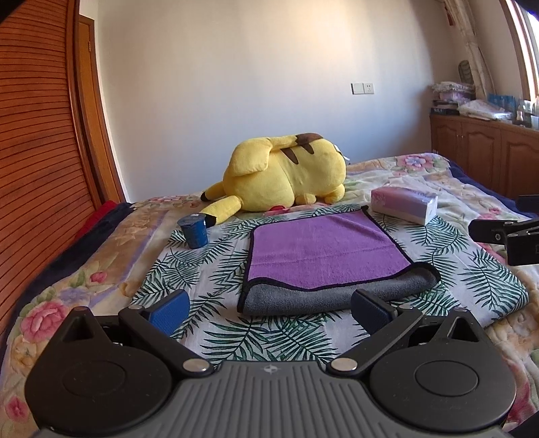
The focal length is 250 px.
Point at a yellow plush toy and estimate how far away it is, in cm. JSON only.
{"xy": [285, 170], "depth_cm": 72.1}
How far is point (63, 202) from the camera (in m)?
0.587
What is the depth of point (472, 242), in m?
0.391
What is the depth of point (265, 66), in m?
1.405
